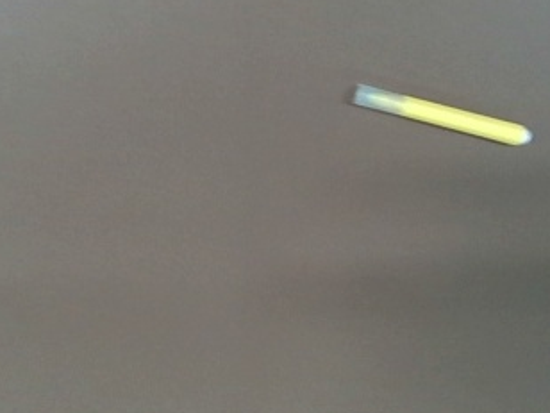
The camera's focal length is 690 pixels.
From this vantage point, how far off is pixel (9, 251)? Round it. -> about 0.56 m
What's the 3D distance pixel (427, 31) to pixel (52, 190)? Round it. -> about 0.32 m
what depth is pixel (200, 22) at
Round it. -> about 0.52 m
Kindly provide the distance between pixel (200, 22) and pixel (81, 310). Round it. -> about 0.26 m
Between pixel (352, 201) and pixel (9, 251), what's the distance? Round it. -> about 0.28 m
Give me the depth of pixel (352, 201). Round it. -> about 0.56 m
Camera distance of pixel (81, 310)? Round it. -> about 0.57 m
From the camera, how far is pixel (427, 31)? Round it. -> about 0.53 m
